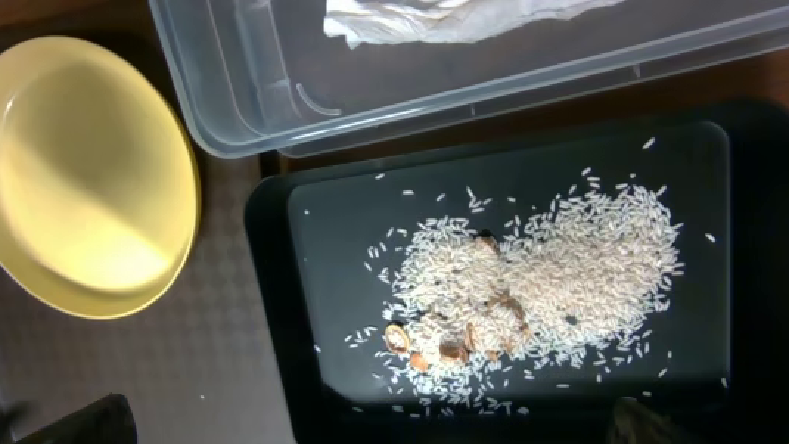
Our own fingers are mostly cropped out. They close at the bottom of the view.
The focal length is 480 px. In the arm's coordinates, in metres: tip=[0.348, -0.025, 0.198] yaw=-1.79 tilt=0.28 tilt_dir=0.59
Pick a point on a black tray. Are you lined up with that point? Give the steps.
Black tray: at (724, 157)
Spot straight below the gripper: (436, 244)
Offset right in the picture ≈ 0.147 m
Offset up in the picture ≈ 0.054 m
Picture right, in the arm's axes = (cos(yaw), sin(yaw)) = (cos(-1.79), sin(-1.79)) = (-0.217, -0.976)
Picture up, in the arm's axes = (-sin(yaw), cos(yaw)) = (0.976, -0.217)
Move = offset right × picture right + offset up × picture up = 0.147 × (-0.217, -0.976) + 0.054 × (0.976, -0.217) = (0.021, -0.155) m
Target = tip + move = (0.348, -0.025) + (0.021, -0.155) = (0.369, -0.180) m
Length of the move = √(0.021² + (-0.155)²) = 0.156 m
Lined up (within 0.02 m)? 0.156 ≥ 0.02, so no
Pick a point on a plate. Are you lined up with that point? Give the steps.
Plate: at (78, 171)
Spot straight below the gripper: (436, 244)
Offset right in the picture ≈ -0.250 m
Offset up in the picture ≈ 0.041 m
Picture right, in the arm's axes = (cos(yaw), sin(yaw)) = (cos(-1.79), sin(-1.79)) = (-0.217, -0.976)
Picture up, in the arm's axes = (-sin(yaw), cos(yaw)) = (0.976, -0.217)
Move = offset right × picture right + offset up × picture up = -0.250 × (-0.217, -0.976) + 0.041 × (0.976, -0.217) = (0.094, 0.235) m
Target = tip + move = (0.348, -0.025) + (0.094, 0.235) = (0.442, 0.210) m
Length of the move = √(0.094² + 0.235²) = 0.253 m
Lined up (within 0.02 m)? 0.253 ≥ 0.02, so no
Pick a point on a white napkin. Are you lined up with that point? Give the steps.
White napkin: at (387, 27)
Spot straight below the gripper: (436, 244)
Offset right in the picture ≈ -0.028 m
Offset up in the picture ≈ 0.118 m
Picture right, in the arm's axes = (cos(yaw), sin(yaw)) = (cos(-1.79), sin(-1.79)) = (-0.217, -0.976)
Picture up, in the arm's axes = (-sin(yaw), cos(yaw)) = (0.976, -0.217)
Move = offset right × picture right + offset up × picture up = -0.028 × (-0.217, -0.976) + 0.118 × (0.976, -0.217) = (0.121, 0.002) m
Target = tip + move = (0.348, -0.025) + (0.121, 0.002) = (0.469, -0.023) m
Length of the move = √(0.121² + 0.002²) = 0.121 m
Lined up (within 0.02 m)? 0.121 ≥ 0.02, so no
